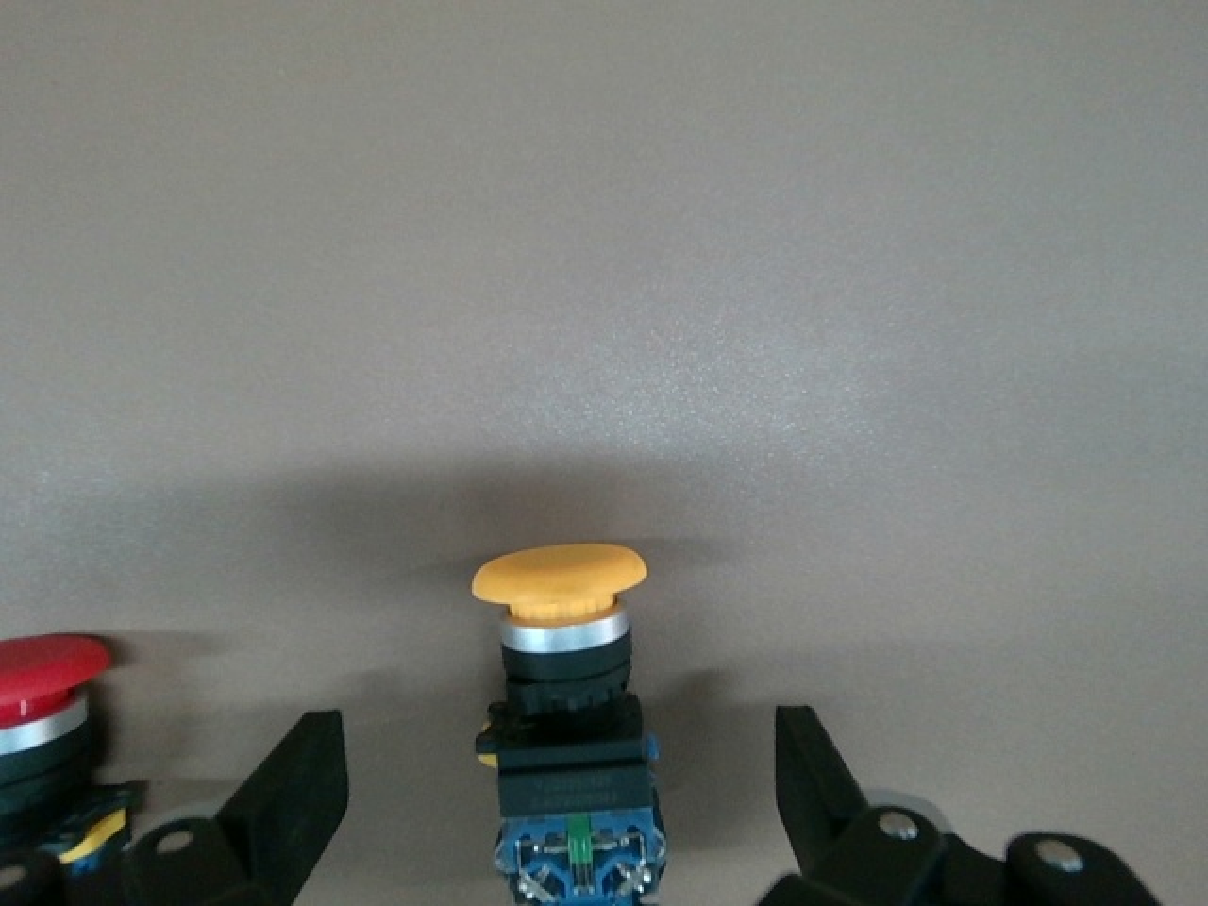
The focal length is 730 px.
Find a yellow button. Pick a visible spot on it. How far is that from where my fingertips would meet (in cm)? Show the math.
Where the fingertips would meet: pixel (560, 721), depth ≈ 16.4 cm
Yellow button: pixel (563, 584), depth ≈ 16.5 cm
Forward = object depth − fingertip depth = 16.5 − 16.4 = 0.1 cm
Right of the fingertips ≈ 0.1 cm
Down from the fingertips ≈ -3.1 cm
Straight-line distance = √(forward² + right² + down²) = √(0.1² + 0.1² + (-3.1)²) = 3.1 cm
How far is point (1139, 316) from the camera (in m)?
0.19
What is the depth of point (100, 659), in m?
0.17
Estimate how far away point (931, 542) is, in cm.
18.6
